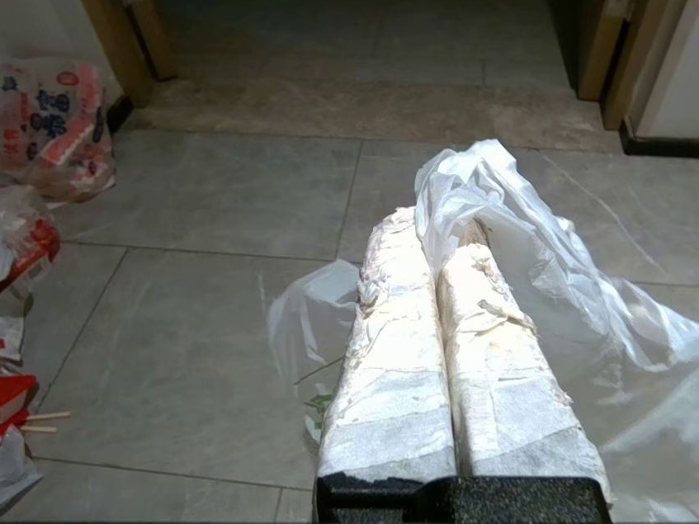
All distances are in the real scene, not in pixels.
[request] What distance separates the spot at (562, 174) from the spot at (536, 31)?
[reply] about 0.63 m
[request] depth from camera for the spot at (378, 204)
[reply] about 1.08 m
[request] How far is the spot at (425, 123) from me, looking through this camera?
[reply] about 1.24 m
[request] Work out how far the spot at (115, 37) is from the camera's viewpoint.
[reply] about 1.26 m
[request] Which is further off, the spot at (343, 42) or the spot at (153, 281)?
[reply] the spot at (343, 42)
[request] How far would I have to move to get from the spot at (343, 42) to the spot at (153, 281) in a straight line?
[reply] about 0.91 m
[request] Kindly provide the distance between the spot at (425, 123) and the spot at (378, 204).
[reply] about 0.29 m
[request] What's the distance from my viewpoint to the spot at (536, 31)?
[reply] about 1.49 m
